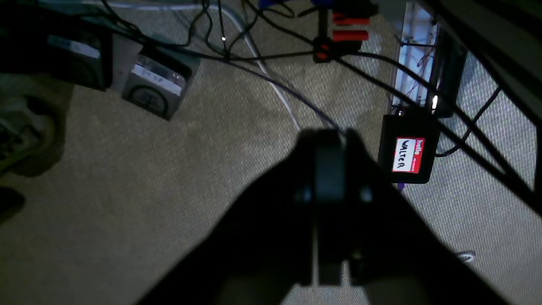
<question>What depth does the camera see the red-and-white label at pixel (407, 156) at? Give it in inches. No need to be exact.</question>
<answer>I'd say 25in.</answer>
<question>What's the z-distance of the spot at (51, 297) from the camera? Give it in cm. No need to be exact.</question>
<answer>111cm, roughly.</answer>
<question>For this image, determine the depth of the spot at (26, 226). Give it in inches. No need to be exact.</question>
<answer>It's roughly 38in from the lens.</answer>
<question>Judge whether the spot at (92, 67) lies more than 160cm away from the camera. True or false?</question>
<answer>False</answer>
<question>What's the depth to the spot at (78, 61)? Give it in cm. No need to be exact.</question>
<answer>The spot at (78, 61) sits about 69cm away.</answer>
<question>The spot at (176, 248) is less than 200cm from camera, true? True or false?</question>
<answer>True</answer>
